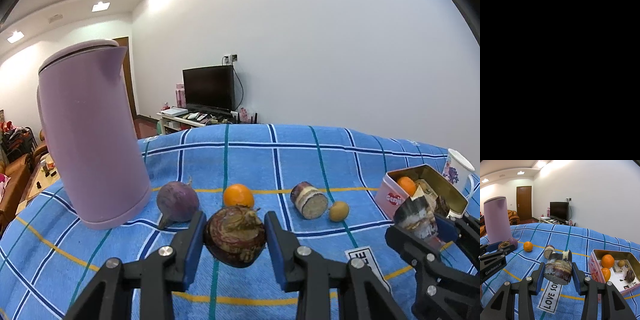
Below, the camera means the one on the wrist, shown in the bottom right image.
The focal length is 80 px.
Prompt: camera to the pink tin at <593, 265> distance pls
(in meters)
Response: Close to 0.183 m.

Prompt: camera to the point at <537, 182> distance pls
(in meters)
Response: Close to 2.888 m.

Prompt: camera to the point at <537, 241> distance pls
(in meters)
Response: Close to 0.308 m.

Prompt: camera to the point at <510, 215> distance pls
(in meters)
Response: Close to 2.847 m.

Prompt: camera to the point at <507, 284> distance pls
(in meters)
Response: Close to 0.057 m.

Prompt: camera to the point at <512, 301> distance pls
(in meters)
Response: Close to 0.044 m.

